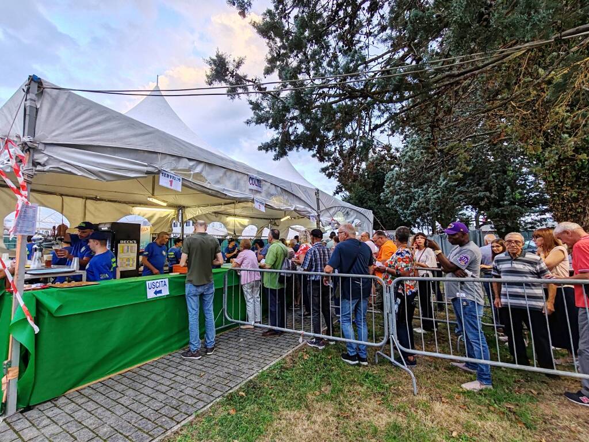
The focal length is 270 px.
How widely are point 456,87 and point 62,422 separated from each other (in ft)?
26.5

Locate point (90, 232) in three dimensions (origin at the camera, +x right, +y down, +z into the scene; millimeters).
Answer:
(-3546, 205, 4727)

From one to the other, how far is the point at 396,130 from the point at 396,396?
264 inches

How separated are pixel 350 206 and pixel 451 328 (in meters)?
5.14

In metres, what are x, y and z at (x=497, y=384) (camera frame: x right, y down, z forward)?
(2.66, 2.14, 3.55)

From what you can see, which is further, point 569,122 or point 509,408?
point 569,122

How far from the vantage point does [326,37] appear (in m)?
5.96

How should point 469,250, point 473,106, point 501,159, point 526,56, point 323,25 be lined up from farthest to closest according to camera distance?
point 501,159 → point 473,106 → point 323,25 → point 526,56 → point 469,250

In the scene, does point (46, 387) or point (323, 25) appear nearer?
point (46, 387)

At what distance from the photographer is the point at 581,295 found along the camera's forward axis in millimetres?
3018

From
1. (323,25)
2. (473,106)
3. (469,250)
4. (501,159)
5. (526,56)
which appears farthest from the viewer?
(501,159)

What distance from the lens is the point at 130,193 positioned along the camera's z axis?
7.07 metres

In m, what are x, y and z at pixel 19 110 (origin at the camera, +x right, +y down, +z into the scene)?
(-3.11, -1.25, 3.07)

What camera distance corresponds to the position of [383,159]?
32.6 ft

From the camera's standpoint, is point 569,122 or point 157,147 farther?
point 569,122

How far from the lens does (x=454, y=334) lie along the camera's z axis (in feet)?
18.1

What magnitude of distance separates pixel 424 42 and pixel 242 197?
430 centimetres

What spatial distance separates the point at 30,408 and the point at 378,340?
4.87 m

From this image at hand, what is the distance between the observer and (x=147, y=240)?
9.06 meters

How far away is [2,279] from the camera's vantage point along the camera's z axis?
301 cm

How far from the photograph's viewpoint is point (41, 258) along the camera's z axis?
388 centimetres

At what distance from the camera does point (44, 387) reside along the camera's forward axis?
2.98 metres

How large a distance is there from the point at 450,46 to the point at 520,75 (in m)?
2.12
